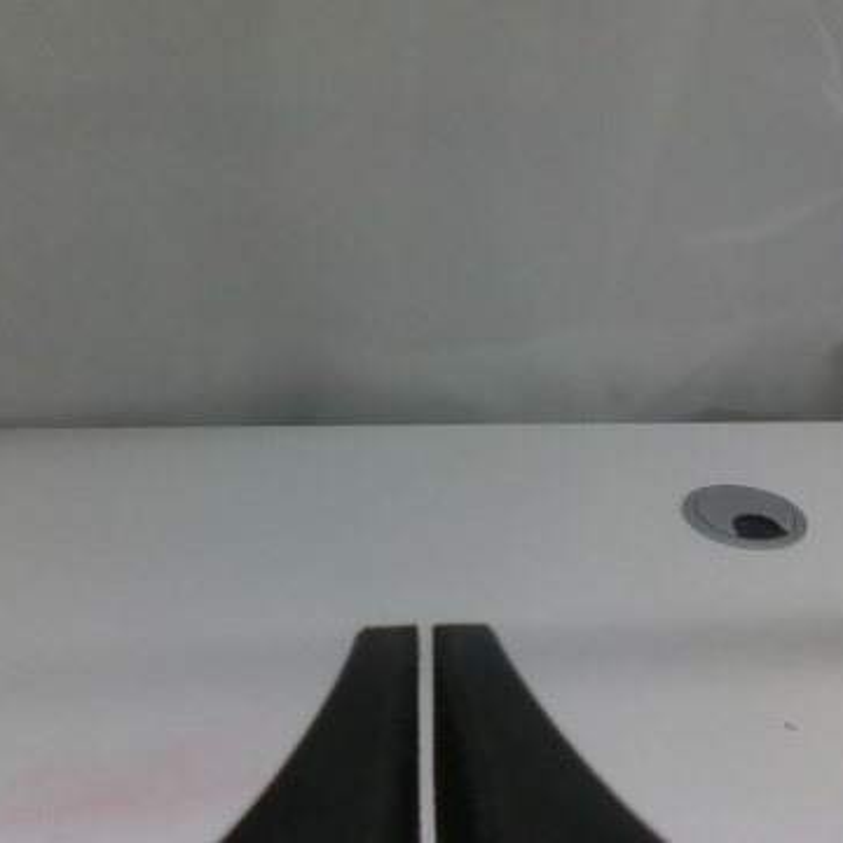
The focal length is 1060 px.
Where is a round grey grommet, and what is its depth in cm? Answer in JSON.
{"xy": [743, 516], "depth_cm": 51.5}
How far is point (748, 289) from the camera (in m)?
0.624
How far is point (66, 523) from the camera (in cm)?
50.2
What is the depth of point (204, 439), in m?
0.578
